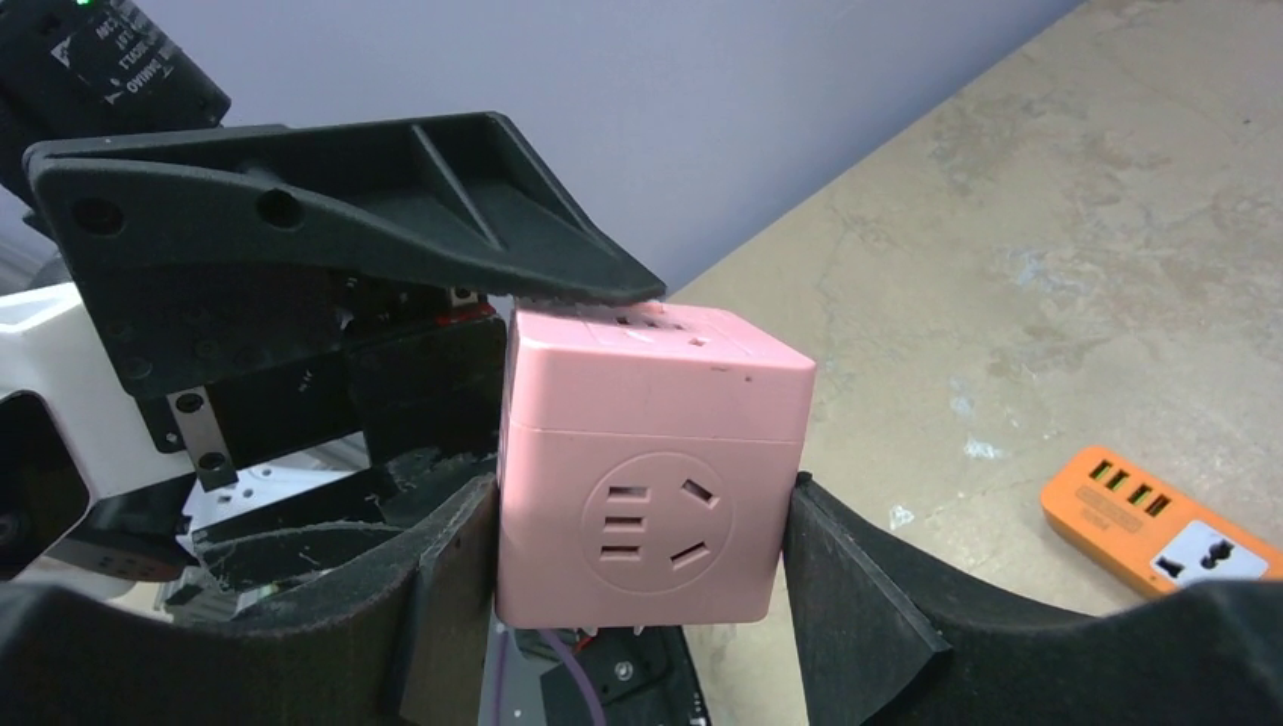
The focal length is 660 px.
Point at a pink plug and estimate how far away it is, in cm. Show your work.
Pixel: (657, 394)
Endpoints: (499, 463), (796, 469)
Span in the image = √((796 - 499)² + (469 - 463)²) = 297 px
True span ≈ 5.8 cm
Distance from the camera = focal length · true span / span in the image = 660 · 5.8 / 297 = 12.9 cm
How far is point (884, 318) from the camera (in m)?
0.537
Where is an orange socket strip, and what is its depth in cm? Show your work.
Pixel: (1152, 536)
Endpoints: (1132, 586), (1185, 496)
Span in the image = √((1185 - 1132)² + (586 - 496)²) = 104 px
True span ≈ 5.4 cm
Distance from the camera = focal length · true span / span in the image = 660 · 5.4 / 104 = 34.3 cm
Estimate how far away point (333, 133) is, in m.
0.152
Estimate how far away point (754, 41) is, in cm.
57.7
